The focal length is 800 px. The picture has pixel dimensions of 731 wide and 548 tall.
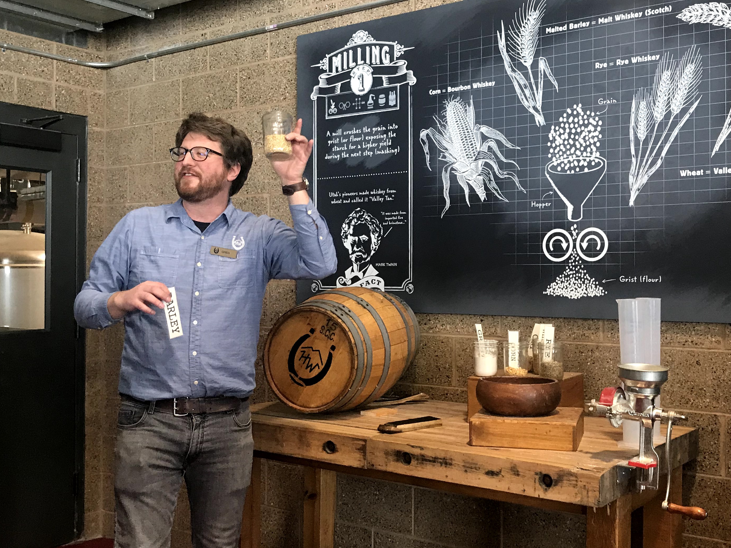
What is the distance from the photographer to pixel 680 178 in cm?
272

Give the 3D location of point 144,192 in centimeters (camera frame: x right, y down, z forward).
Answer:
(-122, -45, 452)

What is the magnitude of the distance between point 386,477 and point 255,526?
0.67 meters

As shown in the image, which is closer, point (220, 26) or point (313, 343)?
point (313, 343)

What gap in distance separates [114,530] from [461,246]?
2.16 m

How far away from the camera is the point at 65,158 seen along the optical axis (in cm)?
459

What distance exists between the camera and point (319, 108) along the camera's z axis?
12.2 feet

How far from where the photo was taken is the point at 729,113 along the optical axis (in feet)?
8.56

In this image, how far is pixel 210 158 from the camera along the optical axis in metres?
2.75

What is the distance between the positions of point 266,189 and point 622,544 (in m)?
2.44

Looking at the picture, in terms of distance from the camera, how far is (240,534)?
2.95m

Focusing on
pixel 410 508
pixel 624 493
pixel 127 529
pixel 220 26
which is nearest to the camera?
pixel 624 493

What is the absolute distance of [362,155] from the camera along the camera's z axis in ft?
11.7

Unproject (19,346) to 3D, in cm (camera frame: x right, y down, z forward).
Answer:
(-182, 38, 437)

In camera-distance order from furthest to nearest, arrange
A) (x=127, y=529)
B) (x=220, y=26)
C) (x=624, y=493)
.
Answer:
1. (x=220, y=26)
2. (x=127, y=529)
3. (x=624, y=493)

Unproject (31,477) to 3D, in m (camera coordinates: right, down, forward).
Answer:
(-1.77, 1.08, 4.40)

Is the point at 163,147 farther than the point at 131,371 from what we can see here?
Yes

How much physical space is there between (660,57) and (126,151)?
3046 mm

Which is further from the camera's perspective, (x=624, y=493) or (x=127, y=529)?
(x=127, y=529)

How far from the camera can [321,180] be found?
12.2 feet

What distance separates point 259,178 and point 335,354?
1493 millimetres

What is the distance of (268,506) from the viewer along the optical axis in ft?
13.0

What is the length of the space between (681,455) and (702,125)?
1.11m
